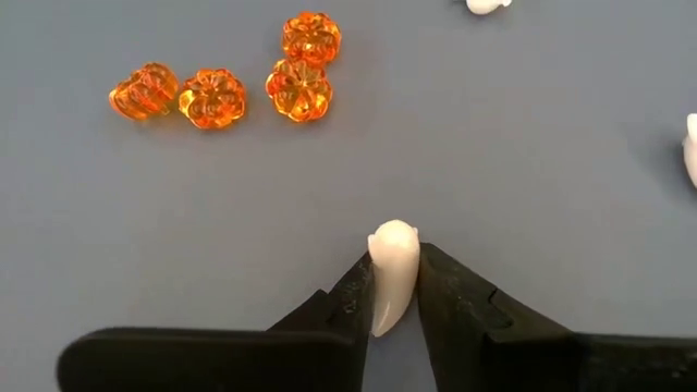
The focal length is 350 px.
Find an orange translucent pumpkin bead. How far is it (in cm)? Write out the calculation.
Location: (142, 96)
Edges: (122, 114), (174, 74)
Size in pixels = √((174 − 122)² + (114 − 74)²) = 66 px
Real size ≈ 2.4 cm
Depth = focal length × real size / size in pixels = 350 × 2.4 / 66 = 12.7 cm
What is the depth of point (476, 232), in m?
0.122
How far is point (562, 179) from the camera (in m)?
0.131
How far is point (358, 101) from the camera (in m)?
0.143
